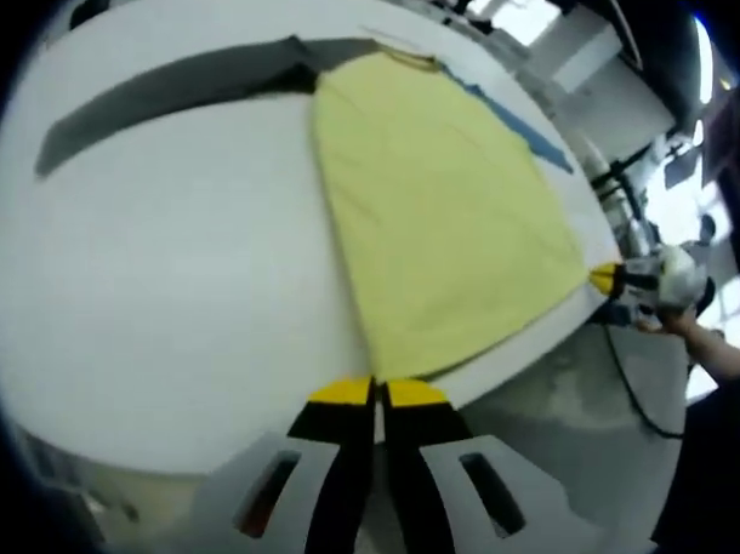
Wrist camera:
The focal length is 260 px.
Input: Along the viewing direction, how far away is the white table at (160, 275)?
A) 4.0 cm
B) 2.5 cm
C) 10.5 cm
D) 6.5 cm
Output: C
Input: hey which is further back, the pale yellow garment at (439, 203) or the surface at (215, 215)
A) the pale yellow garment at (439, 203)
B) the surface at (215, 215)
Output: A
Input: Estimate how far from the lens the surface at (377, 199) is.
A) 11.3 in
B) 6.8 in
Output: B
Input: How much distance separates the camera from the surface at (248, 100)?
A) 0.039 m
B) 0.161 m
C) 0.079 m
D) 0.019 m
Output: B
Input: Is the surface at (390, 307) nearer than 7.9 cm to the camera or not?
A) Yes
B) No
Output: B
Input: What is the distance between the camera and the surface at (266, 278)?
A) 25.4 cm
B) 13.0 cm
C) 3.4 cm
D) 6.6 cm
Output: B
